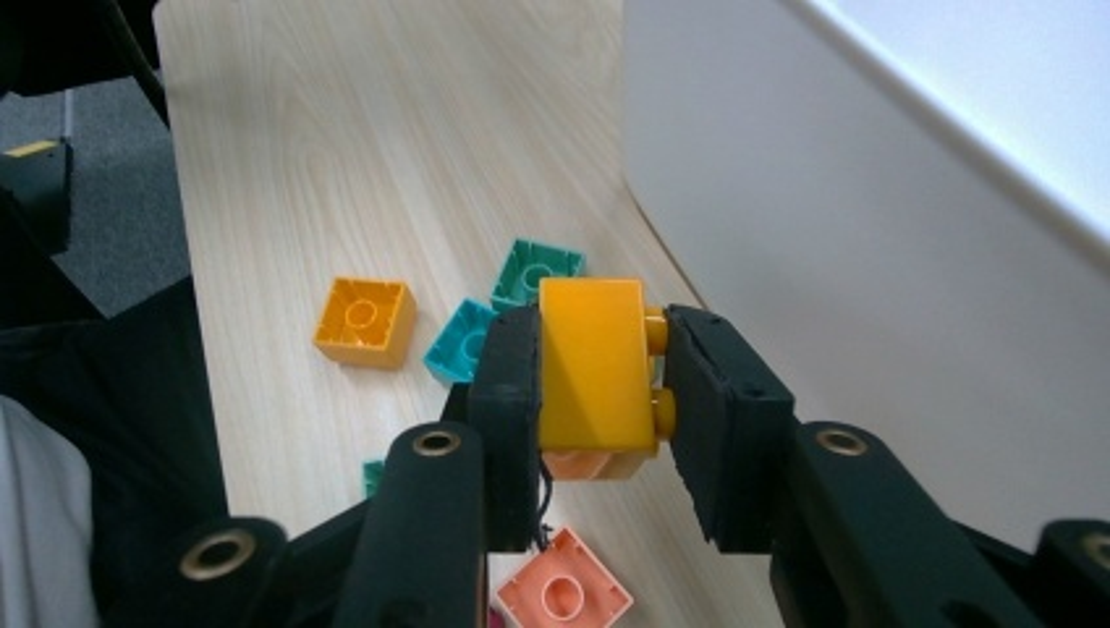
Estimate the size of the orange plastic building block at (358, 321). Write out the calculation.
True size ~ 3.6 cm
Opposite edges: (323, 317), (411, 328)
Size in pixels = sqrt((411 - 323)**2 + (328 - 317)**2) = 89 px
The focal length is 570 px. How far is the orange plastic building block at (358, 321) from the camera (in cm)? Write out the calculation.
Distance = focal length * true size / size in pixels = 570 * 3.6 / 89 = 23.1 cm
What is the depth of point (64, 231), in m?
1.122
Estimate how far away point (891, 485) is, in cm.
6.2
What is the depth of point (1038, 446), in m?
0.107
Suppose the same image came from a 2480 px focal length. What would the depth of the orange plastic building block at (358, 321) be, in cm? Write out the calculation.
Distance = focal length * true size / size in pixels = 2480 * 3.6 / 89 = 100.3 cm
